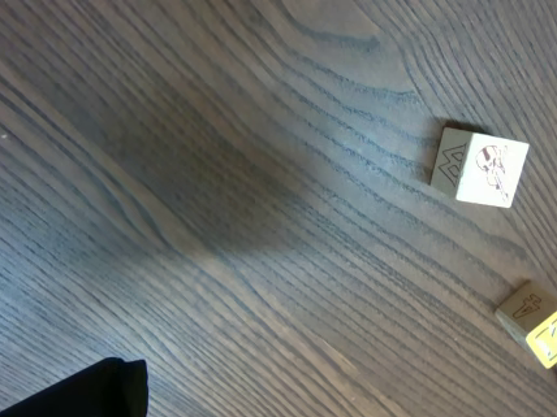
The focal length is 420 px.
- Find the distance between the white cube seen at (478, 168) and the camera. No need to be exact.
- 19 cm
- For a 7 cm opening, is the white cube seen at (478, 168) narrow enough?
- Yes
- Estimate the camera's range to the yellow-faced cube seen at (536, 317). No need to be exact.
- 23 cm
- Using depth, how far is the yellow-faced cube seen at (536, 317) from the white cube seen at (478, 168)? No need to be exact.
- 10 cm
